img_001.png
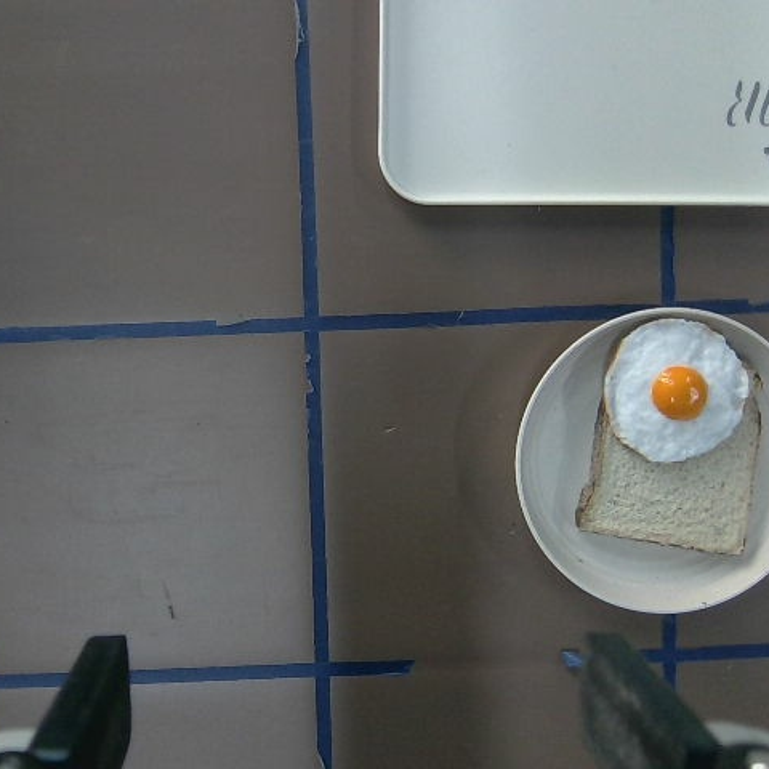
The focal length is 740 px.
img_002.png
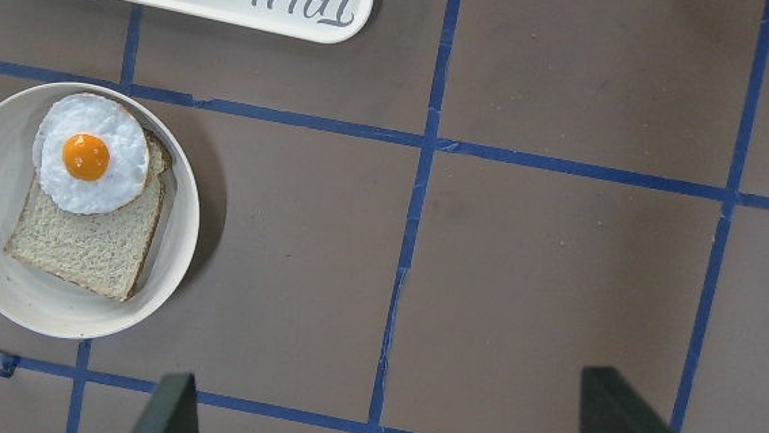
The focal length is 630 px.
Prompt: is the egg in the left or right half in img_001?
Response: Right

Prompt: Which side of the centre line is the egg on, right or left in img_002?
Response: Left

